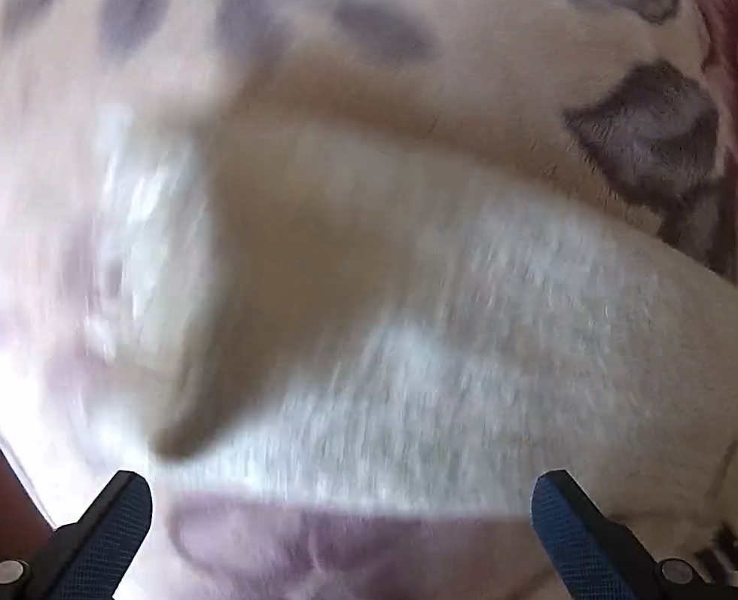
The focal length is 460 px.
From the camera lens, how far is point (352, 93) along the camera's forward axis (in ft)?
0.527

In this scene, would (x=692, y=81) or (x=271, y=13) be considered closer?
(x=271, y=13)

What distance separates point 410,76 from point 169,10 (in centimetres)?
9.6

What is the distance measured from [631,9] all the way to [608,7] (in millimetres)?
27

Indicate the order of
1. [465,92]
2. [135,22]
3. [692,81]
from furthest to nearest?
[692,81], [465,92], [135,22]

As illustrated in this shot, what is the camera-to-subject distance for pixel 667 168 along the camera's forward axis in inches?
8.98

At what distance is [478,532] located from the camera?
0.169 m

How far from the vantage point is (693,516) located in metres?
0.211

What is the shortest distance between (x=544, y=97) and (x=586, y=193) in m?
0.049

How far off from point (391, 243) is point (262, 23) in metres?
0.098

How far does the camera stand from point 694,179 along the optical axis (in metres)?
0.240

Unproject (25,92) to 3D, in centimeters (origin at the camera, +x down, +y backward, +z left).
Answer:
(-7.6, -11.6, 11.7)

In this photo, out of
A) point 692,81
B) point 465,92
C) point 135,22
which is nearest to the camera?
point 135,22

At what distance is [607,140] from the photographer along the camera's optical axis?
0.684 ft

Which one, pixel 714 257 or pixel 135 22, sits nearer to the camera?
pixel 135 22

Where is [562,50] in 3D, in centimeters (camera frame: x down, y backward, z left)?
(-13.0, -19.9, -10.0)

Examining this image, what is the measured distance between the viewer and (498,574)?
0.170 metres

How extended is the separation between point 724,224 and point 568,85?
167 millimetres

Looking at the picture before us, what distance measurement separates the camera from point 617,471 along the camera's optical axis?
0.178 meters

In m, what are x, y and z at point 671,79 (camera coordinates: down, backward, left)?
(-0.150, -0.233, -0.201)

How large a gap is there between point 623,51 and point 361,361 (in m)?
0.242

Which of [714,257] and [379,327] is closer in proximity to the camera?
[379,327]

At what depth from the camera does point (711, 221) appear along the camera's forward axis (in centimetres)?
24.6
